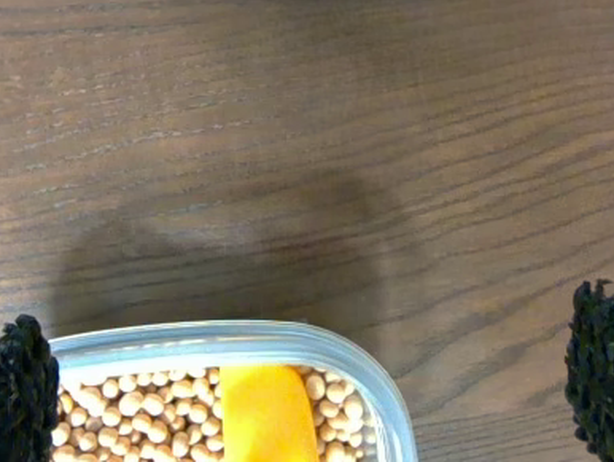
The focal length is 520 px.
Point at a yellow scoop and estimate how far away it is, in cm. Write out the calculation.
Pixel: (266, 407)
Edges: (225, 414), (310, 414)
Size in the image = 310 - 225 = 85 px
Actual size ≈ 2.9 cm
Depth = focal length × actual size / size in the image = 520 × 2.9 / 85 = 17.7 cm
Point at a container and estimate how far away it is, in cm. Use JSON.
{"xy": [210, 343], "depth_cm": 16.2}
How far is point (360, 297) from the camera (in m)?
0.24
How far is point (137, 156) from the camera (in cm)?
23.1
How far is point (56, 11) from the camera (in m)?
0.23
